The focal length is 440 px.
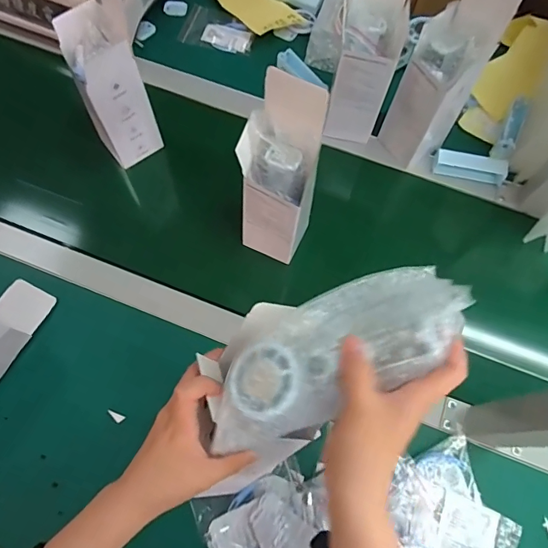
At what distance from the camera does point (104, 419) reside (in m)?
0.52

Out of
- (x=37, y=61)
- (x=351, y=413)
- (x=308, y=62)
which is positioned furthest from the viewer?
(x=37, y=61)

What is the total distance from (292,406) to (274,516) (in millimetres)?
216

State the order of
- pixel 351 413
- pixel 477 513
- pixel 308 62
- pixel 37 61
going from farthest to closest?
pixel 37 61 > pixel 308 62 > pixel 477 513 > pixel 351 413

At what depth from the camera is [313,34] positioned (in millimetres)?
724

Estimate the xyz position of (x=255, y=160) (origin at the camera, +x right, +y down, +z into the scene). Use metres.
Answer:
(-0.020, -0.124, 0.475)

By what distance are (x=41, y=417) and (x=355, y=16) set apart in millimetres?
624

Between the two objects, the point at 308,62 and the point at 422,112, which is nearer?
the point at 422,112

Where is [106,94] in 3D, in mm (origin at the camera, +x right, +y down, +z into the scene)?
(-201, -215, 523)

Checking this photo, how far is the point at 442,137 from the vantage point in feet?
2.12

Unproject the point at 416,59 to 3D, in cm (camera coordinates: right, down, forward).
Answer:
(17.7, -26.7, 54.4)

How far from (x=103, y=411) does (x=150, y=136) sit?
1.247ft

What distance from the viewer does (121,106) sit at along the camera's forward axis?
0.55 m

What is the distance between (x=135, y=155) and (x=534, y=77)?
0.66m

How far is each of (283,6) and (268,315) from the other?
0.67 m

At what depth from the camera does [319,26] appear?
719 mm

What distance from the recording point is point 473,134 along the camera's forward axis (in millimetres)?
677

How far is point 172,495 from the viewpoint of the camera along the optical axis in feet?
1.14

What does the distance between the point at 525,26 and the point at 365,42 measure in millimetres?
393

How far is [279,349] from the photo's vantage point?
1.067 ft

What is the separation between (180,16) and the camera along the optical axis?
760 mm

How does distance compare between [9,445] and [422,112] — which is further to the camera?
[422,112]

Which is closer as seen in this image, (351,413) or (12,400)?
(351,413)
